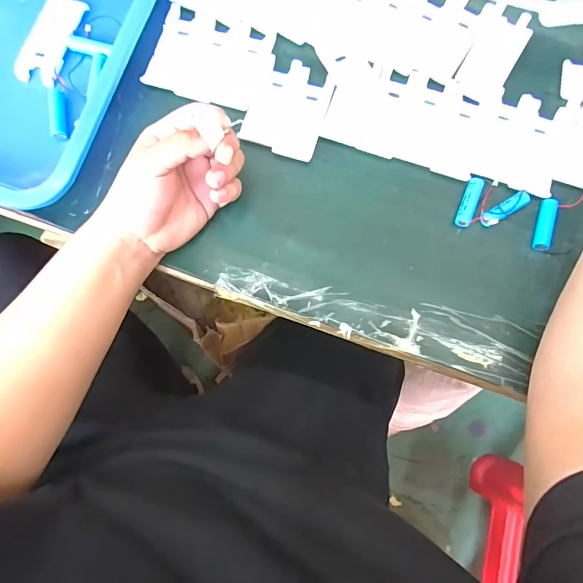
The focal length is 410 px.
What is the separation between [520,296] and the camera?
15.20 inches

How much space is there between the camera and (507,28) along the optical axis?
0.438 metres

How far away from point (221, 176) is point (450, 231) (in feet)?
0.732

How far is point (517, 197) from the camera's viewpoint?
15.47 inches

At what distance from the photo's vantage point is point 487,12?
44.4 cm

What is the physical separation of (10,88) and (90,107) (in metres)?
0.129

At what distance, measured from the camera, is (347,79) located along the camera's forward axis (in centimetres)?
43.1

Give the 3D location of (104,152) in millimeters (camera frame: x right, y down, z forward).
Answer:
(-187, -139, 410)

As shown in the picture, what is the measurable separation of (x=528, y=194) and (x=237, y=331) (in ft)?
1.283

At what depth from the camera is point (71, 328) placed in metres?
0.339

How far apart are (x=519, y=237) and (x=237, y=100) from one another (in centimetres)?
31.5

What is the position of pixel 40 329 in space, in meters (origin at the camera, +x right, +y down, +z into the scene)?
(-0.199, 0.030, 0.326)

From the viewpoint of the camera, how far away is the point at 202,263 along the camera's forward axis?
0.388m

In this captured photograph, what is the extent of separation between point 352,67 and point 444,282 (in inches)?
9.59

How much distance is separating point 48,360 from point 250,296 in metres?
0.173

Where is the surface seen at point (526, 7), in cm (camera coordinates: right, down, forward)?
(24.8, -30.1, 43.5)

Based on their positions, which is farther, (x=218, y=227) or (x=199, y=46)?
(x=199, y=46)

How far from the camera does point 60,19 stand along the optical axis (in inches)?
16.83

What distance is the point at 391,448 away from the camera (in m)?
1.046

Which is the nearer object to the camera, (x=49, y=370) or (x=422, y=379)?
(x=49, y=370)

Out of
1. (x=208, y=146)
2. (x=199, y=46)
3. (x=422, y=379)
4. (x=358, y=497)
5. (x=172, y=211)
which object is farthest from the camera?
(x=422, y=379)

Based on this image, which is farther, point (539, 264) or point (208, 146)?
point (539, 264)

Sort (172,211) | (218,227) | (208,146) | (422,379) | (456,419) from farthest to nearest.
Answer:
(456,419) → (422,379) → (218,227) → (172,211) → (208,146)
